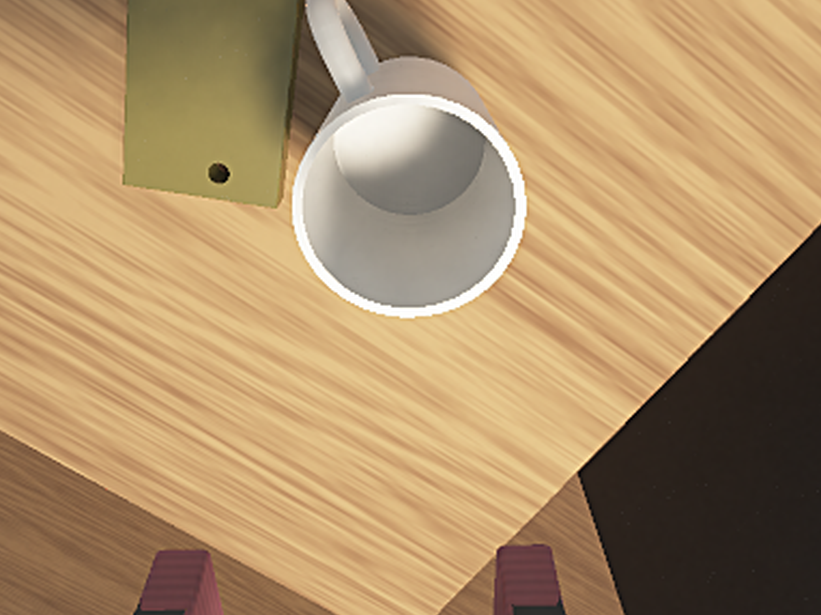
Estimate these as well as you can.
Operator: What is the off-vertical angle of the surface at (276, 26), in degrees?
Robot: 90
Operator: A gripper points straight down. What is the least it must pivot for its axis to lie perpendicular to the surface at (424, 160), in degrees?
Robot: 0
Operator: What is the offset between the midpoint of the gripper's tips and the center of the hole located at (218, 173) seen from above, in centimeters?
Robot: 7.4
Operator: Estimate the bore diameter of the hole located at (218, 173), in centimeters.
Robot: 0.9
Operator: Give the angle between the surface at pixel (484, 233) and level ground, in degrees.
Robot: 90
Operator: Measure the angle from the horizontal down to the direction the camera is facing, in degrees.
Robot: 65
